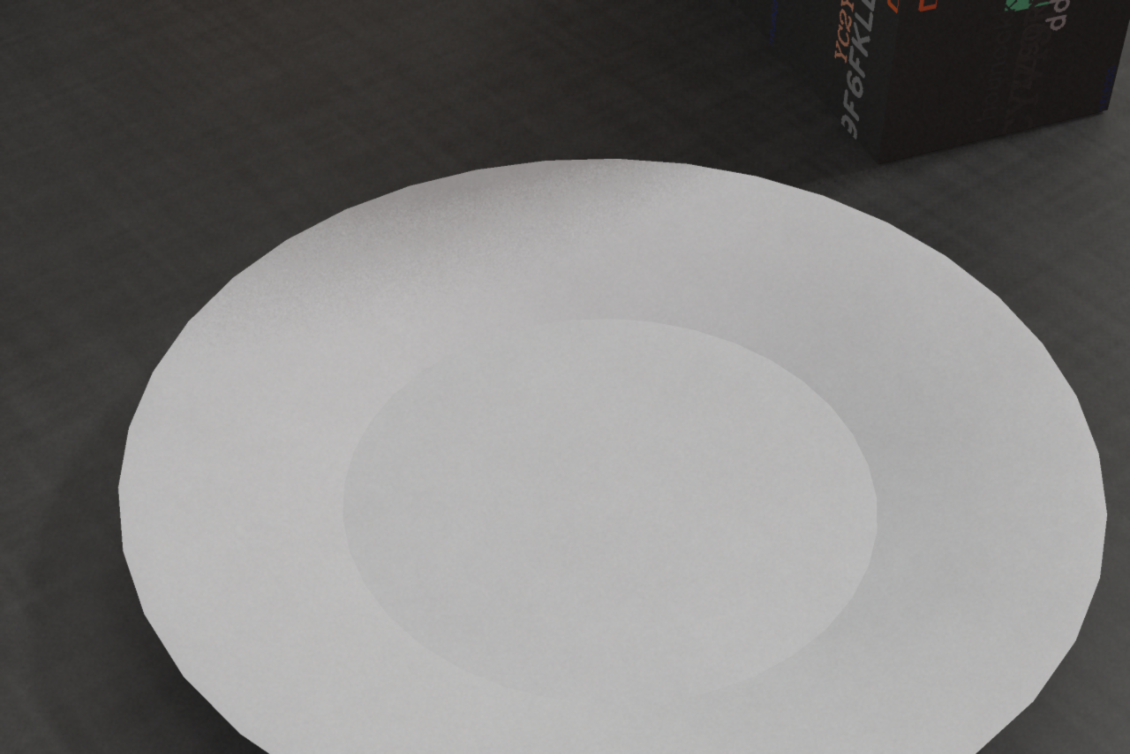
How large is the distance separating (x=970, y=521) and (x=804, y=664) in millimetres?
40

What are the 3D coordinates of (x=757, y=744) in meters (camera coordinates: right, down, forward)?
(0.028, 0.054, 0.269)

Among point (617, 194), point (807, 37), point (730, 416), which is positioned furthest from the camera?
point (807, 37)

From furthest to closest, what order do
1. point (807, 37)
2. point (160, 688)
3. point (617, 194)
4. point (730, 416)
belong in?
point (807, 37)
point (617, 194)
point (730, 416)
point (160, 688)

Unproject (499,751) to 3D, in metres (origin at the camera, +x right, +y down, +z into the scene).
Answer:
(-0.010, 0.055, 0.268)

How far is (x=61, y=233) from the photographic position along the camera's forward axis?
37.8 centimetres

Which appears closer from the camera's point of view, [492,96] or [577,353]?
[577,353]

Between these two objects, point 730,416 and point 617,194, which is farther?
point 617,194

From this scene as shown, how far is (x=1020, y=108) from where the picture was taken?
402 mm

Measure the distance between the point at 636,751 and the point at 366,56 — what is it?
0.213 metres

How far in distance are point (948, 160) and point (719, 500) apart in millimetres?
121

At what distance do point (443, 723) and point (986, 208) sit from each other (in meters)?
0.178

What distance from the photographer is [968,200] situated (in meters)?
0.388

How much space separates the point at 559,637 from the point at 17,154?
0.597ft

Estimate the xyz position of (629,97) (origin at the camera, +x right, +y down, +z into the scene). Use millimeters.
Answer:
(15, -64, 416)

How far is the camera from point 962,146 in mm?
403

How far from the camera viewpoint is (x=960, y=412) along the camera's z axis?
32.2 centimetres

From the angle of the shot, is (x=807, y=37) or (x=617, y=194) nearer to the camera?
(x=617, y=194)

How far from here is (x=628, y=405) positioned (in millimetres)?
334

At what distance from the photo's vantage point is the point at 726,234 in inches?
14.12

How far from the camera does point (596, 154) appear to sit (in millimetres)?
400

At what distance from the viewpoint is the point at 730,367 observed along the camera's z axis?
34.2 cm
